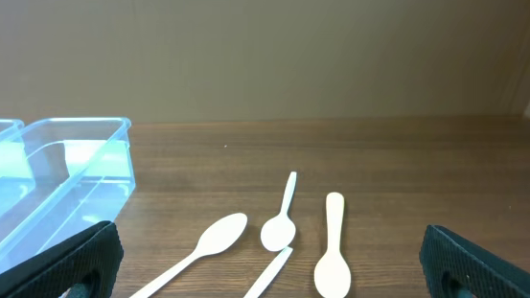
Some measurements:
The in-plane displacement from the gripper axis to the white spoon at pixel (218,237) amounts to 58 millimeters left and 184 millimeters down.
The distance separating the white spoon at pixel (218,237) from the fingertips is 269 millimeters.
